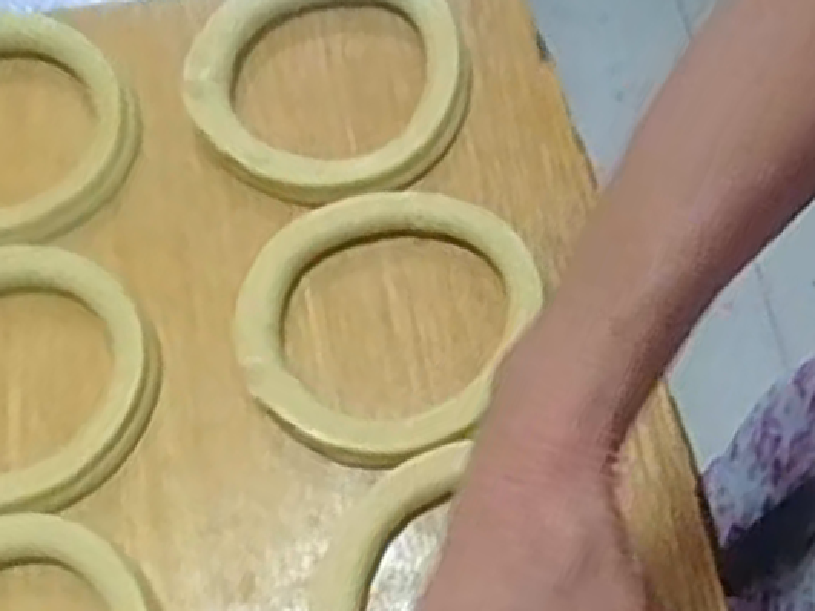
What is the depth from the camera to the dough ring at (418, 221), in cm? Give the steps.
Edge pixels: (233, 311), (539, 309)
Physical span across the view ~ 14.7 cm
Apparent span = sqrt((539 - 233)**2 + (311 - 309)**2) = 306 px
Focal length ~ 1200 px
Depth = focal length * physical span / apparent span = 1200 * 14.7 / 306 = 57.6 cm
